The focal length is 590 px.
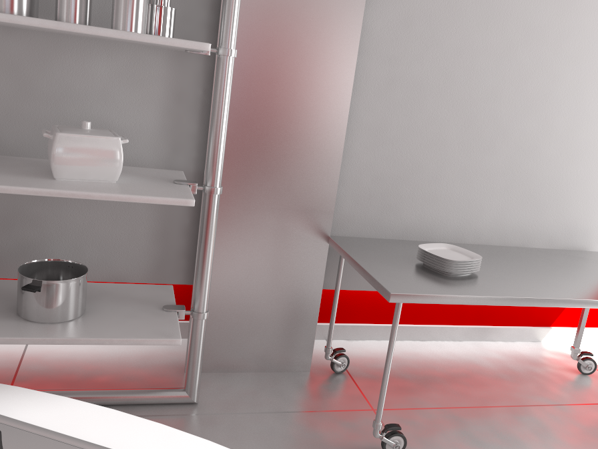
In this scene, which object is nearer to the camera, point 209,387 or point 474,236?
point 209,387

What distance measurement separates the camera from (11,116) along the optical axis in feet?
7.54

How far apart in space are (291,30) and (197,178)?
0.74 metres

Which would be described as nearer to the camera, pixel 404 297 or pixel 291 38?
pixel 404 297

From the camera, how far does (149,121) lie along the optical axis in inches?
95.9

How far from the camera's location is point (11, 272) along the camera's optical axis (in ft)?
8.06

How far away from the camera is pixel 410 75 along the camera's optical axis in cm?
268

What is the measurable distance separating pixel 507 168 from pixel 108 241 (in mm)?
1927

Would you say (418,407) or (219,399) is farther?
(418,407)

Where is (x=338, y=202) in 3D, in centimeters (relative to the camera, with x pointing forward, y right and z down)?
(275, 18, -10)

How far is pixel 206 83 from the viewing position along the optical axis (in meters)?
2.46

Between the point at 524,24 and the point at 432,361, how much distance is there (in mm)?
1748

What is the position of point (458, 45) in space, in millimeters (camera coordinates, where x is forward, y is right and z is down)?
(2700, 729, -818)

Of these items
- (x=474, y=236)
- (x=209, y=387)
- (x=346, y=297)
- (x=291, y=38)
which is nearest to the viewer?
(x=291, y=38)

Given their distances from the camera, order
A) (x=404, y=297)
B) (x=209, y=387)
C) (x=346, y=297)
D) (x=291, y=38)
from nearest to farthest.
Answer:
1. (x=404, y=297)
2. (x=291, y=38)
3. (x=209, y=387)
4. (x=346, y=297)

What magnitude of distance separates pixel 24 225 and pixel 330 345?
1449 millimetres

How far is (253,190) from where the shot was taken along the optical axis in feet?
8.39

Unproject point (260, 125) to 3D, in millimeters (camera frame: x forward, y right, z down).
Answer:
(2491, -162, -419)

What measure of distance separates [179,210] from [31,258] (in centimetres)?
64

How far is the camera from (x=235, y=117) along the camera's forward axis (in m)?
2.45

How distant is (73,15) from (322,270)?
150cm

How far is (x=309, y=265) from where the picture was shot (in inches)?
107

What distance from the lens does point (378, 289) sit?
7.10 feet
